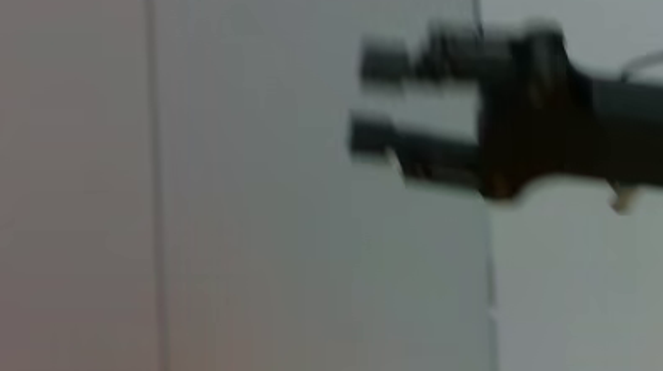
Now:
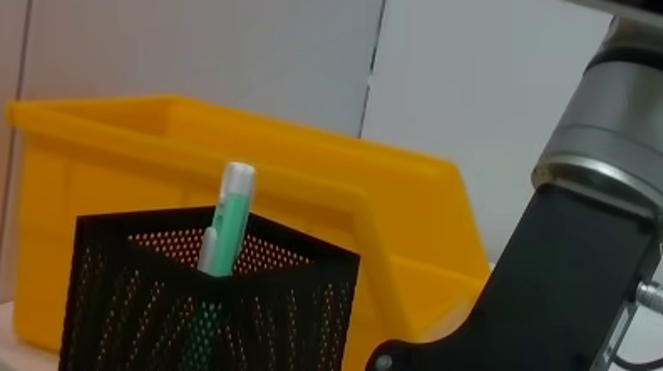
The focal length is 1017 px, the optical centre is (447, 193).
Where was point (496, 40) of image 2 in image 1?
[603, 283]
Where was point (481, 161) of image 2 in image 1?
out of view
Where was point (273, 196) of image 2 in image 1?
out of view
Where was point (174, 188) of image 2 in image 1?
out of view
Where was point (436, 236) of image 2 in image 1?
out of view
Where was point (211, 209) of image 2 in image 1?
out of view
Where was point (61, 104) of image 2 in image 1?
out of view
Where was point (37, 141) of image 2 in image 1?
out of view
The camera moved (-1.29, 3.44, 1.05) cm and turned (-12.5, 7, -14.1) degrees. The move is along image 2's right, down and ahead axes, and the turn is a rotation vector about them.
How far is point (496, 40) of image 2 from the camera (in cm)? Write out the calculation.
In image 1: (603, 283)
Lens distortion: small
With the camera's turn undone = (603, 283) rotated by (12.5, -7, 14.1) degrees = (479, 82)
Disparity in y = 82 − 40 = 42 px
Pixels from centre = 82 − 193 = -111 px
Depth = (focal length × move down − pixels from centre × move ahead) / disparity = (1017 × 3.44 − (-111) × 1.05) / 42 = (3498.48 − (-116.55)) / 42 = 3615.03 / 42 = 86.1 cm
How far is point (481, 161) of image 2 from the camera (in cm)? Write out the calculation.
In image 1: out of view, so can't triangulate
Estimated depth ≈ 87.1 cm
